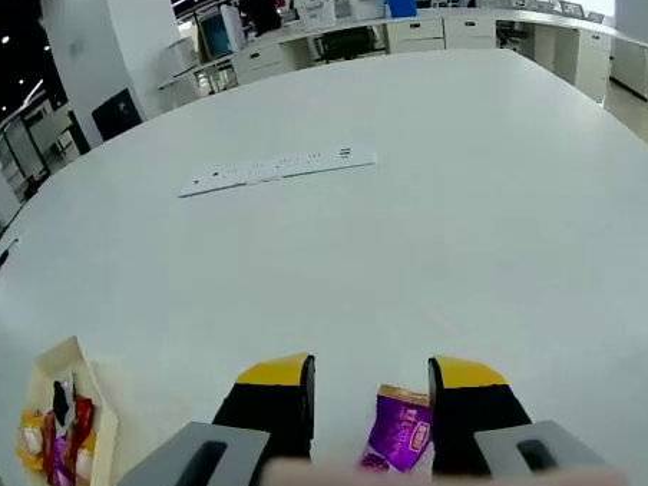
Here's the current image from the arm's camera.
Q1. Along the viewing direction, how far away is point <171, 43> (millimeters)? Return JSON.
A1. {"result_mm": 2443}

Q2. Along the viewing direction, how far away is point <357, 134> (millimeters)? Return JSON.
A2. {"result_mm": 411}

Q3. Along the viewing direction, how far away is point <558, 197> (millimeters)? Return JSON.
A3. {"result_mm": 233}

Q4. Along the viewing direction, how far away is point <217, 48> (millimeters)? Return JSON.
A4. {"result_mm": 1941}

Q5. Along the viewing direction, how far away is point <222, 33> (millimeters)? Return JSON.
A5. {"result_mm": 1822}

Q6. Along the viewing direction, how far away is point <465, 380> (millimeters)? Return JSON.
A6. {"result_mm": 78}

